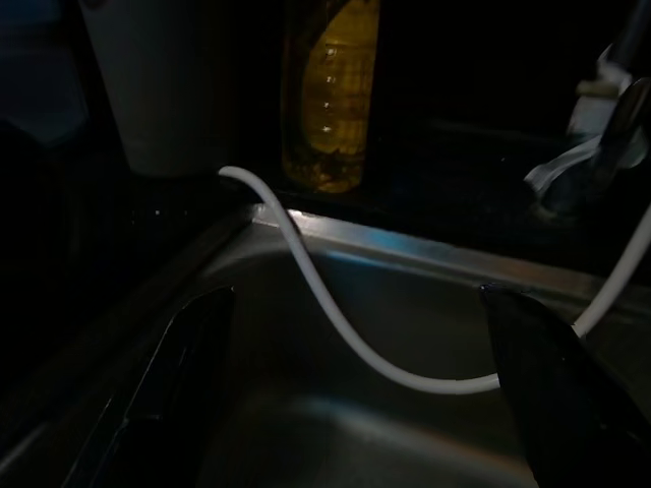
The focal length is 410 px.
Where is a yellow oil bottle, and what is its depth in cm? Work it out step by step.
Position in the image: (332, 96)
Endpoints: (280, 91), (371, 97)
Apparent span = sqrt((371 - 280)^2 + (97 - 91)^2) = 91 px
True span ≈ 7.9 cm
Distance = focal length * true span / apparent span = 410 * 7.9 / 91 = 35.6 cm
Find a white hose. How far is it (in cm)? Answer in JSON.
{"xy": [336, 324], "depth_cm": 32.4}
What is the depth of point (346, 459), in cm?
36.7
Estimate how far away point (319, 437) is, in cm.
37.8
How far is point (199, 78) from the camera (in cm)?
32.8
